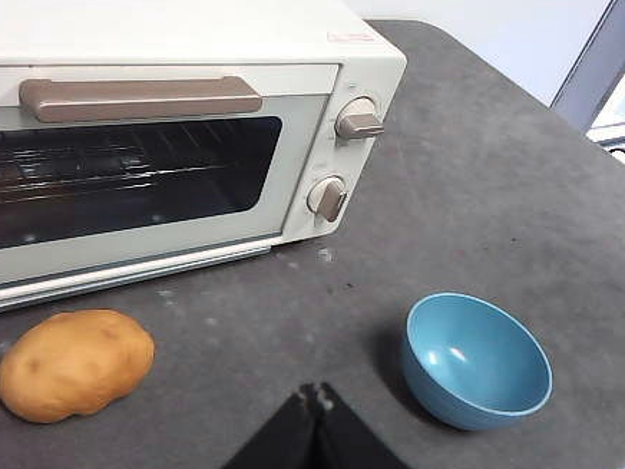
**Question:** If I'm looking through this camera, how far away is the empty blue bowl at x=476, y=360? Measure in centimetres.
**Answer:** 55.0 centimetres

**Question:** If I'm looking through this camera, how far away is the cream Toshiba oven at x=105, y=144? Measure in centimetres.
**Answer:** 40.2 centimetres

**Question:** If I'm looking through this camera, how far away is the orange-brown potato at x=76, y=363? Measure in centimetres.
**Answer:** 39.0 centimetres

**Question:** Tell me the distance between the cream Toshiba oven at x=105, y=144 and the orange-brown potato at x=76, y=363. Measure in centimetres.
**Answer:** 13.5 centimetres

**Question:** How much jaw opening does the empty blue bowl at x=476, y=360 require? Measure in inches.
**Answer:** 4.7 inches

